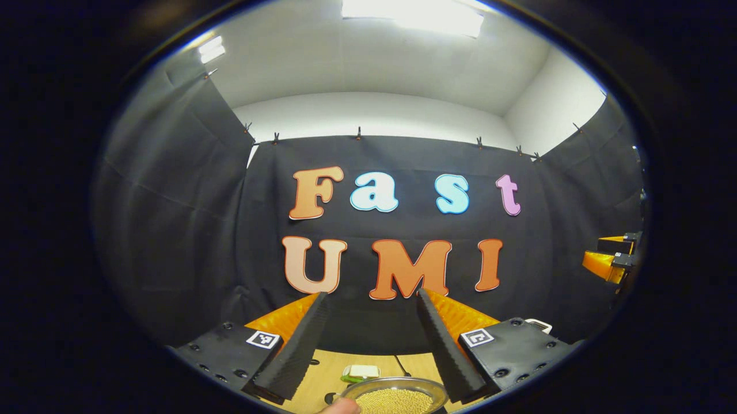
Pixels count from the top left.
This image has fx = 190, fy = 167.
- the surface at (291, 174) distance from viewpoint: 100 centimeters.
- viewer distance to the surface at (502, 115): 233 centimeters.
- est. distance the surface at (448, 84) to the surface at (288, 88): 270 centimeters.
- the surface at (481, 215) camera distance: 81 centimeters.
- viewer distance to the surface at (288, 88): 230 centimeters.
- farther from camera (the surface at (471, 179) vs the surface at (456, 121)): The surface at (456, 121).
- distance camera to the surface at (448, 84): 201 centimeters.
